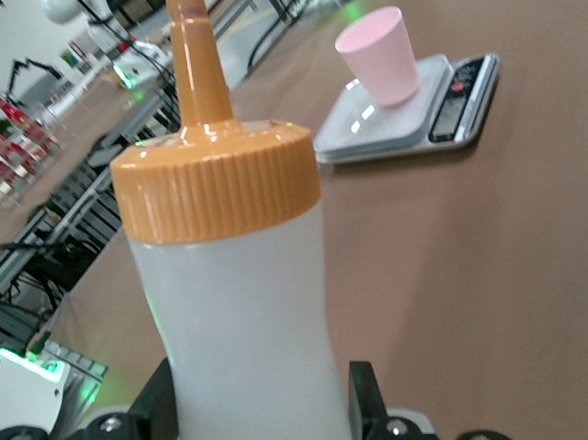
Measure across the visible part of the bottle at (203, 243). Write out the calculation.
Actual size ≈ 4.6 cm
Opposite edges: (133, 255), (322, 224)
Apparent size = √((322 − 133)² + (255 − 224)²) = 192 px
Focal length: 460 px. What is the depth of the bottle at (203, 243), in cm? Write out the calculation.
Distance = focal length × actual size / apparent size = 460 × 4.6 / 192 = 11.0 cm
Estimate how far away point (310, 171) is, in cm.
11.0
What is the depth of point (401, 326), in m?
0.366
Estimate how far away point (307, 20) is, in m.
1.058
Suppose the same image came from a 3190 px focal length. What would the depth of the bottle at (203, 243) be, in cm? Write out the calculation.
Distance = focal length × actual size / apparent size = 3190 × 4.6 / 192 = 76.4 cm
